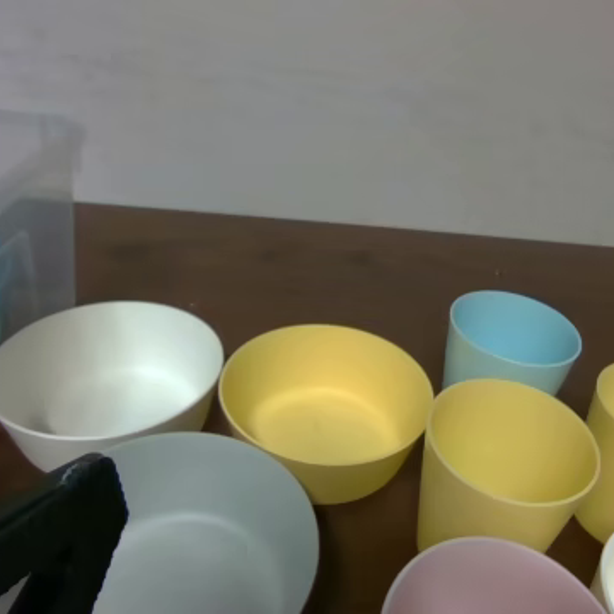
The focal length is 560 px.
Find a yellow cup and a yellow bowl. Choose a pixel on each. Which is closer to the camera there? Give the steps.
Yellow cup: pixel (510, 466), depth ≈ 28.4 cm
Yellow bowl: pixel (324, 393), depth ≈ 36.6 cm
Depths: 28.4 < 36.6
Closer to the camera: yellow cup
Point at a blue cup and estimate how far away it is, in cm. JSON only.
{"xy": [514, 340], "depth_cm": 35.3}
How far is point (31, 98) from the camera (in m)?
0.51
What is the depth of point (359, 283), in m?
0.51
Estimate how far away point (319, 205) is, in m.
0.60
